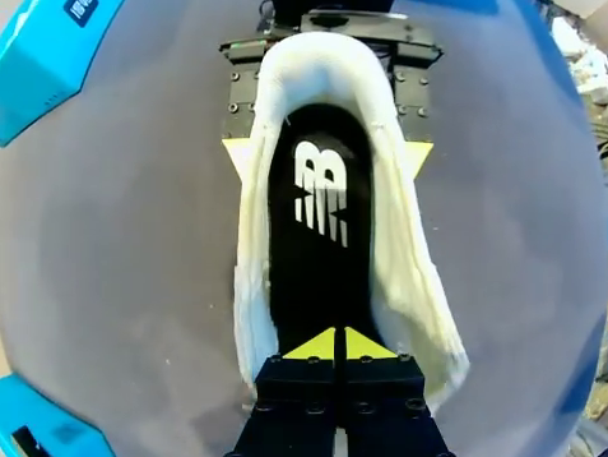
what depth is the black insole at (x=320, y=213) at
That's 5.9 in.
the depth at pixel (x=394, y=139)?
About 3.7 in from the camera.
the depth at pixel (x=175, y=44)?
Somewhere near 8.1 in.
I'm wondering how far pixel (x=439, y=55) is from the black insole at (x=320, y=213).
About 4.7 in apart.
